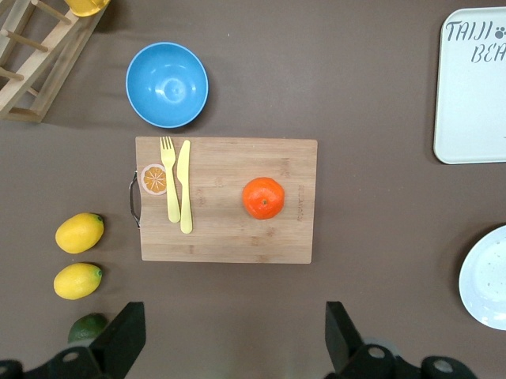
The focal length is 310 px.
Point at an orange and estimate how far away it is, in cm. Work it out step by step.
Position in the image: (262, 193)
Endpoints: (242, 198), (284, 198)
Apparent span = 284 - 242 = 42 px
Actual span ≈ 7.1 cm
Distance from the camera = focal length · actual span / apparent span = 310 · 7.1 / 42 = 52.4 cm
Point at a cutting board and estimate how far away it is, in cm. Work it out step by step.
Position in the image: (225, 234)
Endpoints: (140, 198), (314, 201)
Apparent span = √((314 - 140)² + (201 - 198)²) = 174 px
Actual span ≈ 32.3 cm
Distance from the camera = focal length · actual span / apparent span = 310 · 32.3 / 174 = 57.5 cm
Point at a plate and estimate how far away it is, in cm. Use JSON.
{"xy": [482, 280], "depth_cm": 60.4}
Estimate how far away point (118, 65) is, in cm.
54.2
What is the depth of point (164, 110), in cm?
53.4
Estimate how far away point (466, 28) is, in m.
0.530
